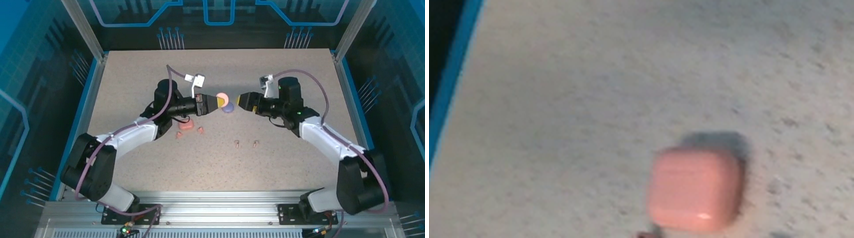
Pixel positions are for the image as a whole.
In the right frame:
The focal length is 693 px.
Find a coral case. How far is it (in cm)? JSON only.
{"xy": [698, 185], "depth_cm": 35.1}
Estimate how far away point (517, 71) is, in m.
0.600
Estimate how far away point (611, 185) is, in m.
0.443
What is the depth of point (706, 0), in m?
0.418
